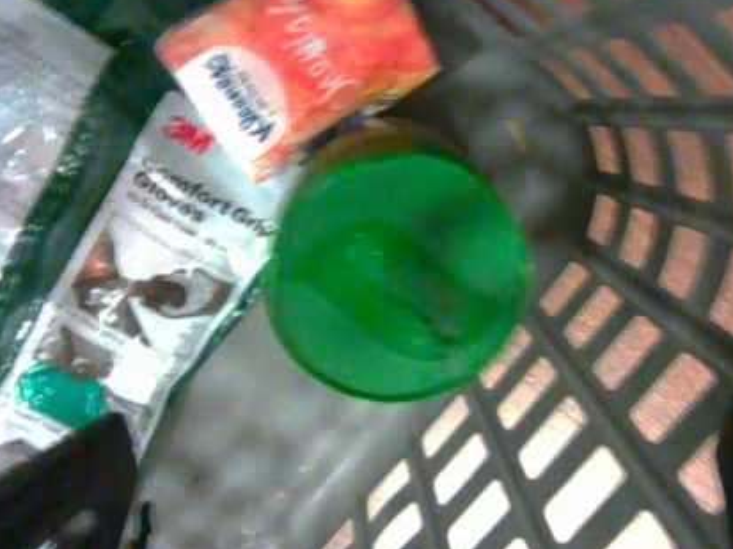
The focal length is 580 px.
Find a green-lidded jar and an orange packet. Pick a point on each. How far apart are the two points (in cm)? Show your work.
Green-lidded jar: pixel (398, 272), depth: about 14.7 cm
Orange packet: pixel (302, 50), depth: about 16.1 cm
Gap in the image plane: about 6.7 cm
Depth gap = 16.1 - 14.7 = 1.4 cm
Distance = sqrt(gap in the image plane^2 + depth gap^2) = sqrt(6.7^2 + 1.4^2) = 6.8 cm
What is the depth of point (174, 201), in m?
0.186
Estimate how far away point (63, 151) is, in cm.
18.2
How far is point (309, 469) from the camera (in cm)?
25.3
